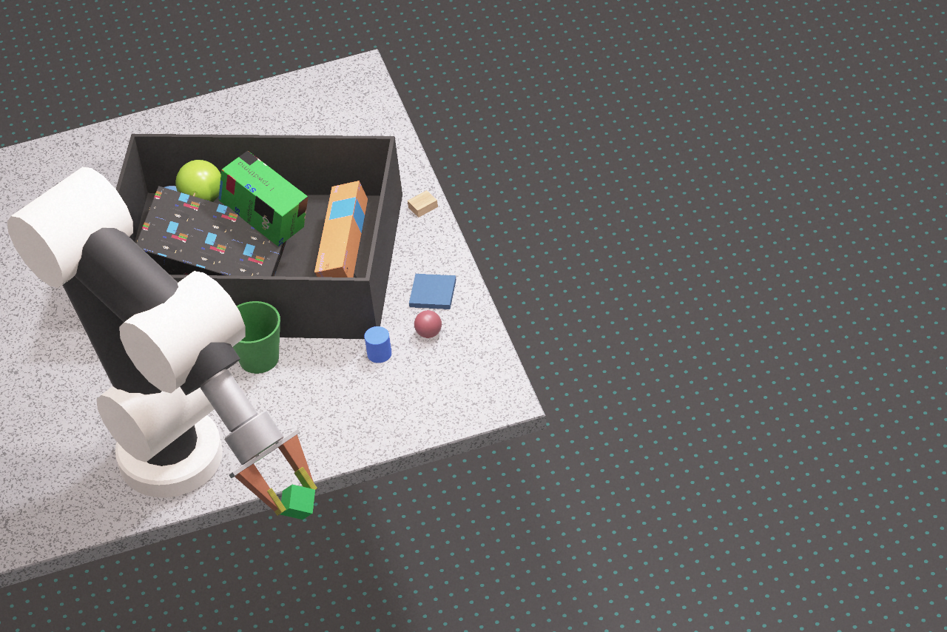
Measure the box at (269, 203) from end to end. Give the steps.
True span ≈ 14.1 cm
Edges: (224, 168), (301, 228)
Span in the image = sqrt((301 - 224)^2 + (228 - 168)^2) = 98 px
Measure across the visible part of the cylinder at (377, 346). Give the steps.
True span ≈ 5.1 cm
Edges: (375, 326), (380, 362)
Span in the image = sqrt((380 - 375)^2 + (362 - 326)^2) = 36 px
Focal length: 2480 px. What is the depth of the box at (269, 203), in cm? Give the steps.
Depth = focal length * true span / span in the image = 2480 * 14.1 / 98 = 356.8 cm
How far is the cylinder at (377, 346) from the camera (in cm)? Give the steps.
Depth = focal length * true span / span in the image = 2480 * 5.1 / 36 = 351.3 cm
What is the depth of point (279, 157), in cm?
372.8
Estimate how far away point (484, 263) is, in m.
4.685
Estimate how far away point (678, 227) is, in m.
4.712
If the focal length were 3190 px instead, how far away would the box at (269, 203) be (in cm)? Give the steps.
Depth = focal length * true span / span in the image = 3190 * 14.1 / 98 = 459.0 cm
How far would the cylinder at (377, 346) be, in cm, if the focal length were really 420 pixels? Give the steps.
Depth = focal length * true span / span in the image = 420 * 5.1 / 36 = 59.5 cm
